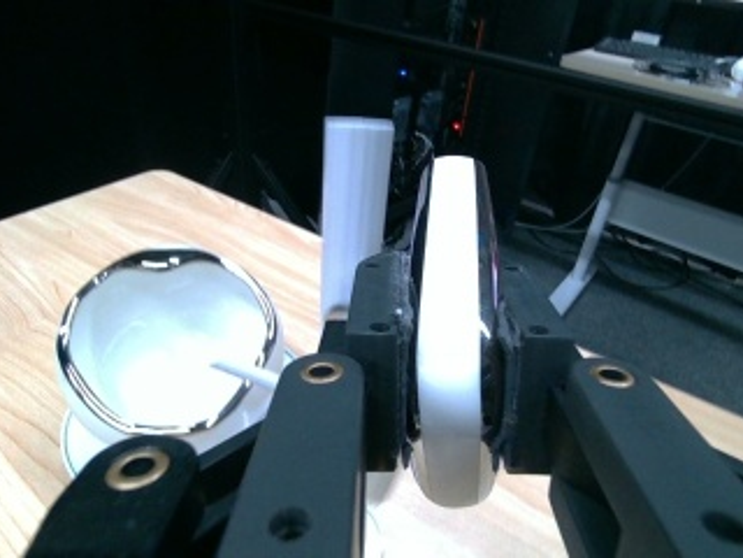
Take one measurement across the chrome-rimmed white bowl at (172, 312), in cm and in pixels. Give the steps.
True size: about 12.6 cm
Edge pixels: (56, 349), (282, 349)
Size in pixels = 282 - 56 = 226 px
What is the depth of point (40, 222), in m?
0.56
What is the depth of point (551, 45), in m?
1.34
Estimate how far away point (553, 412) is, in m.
0.08
